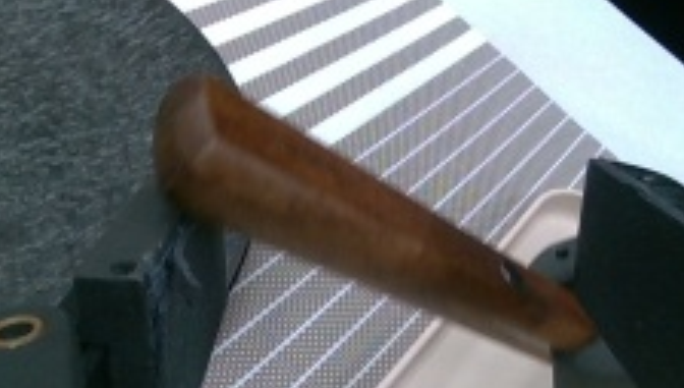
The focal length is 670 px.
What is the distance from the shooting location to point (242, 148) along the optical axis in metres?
0.089

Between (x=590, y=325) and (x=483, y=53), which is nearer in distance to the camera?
(x=590, y=325)

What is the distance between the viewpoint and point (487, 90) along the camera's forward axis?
35.3 centimetres

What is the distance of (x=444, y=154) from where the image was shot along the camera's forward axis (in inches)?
12.32

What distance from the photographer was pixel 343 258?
9.8 cm

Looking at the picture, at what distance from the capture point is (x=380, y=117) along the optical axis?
31.0cm

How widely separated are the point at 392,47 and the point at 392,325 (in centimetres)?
15.7

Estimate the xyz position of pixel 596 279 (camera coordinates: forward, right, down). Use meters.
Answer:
(0.111, 0.043, 0.014)

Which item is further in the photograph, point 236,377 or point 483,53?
point 483,53

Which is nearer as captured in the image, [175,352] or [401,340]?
[175,352]

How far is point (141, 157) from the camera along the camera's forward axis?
0.231 meters

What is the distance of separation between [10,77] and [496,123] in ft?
0.733

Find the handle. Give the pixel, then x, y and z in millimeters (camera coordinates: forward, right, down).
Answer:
[346,224], at (95, 1, 4)

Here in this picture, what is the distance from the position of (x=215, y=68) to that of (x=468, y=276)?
17.5 centimetres

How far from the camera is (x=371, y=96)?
12.46 inches

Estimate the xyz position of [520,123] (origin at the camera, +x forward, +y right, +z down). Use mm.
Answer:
(348, 93, -37)

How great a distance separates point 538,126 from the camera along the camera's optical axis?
0.353 metres

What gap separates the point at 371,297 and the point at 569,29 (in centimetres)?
25.9
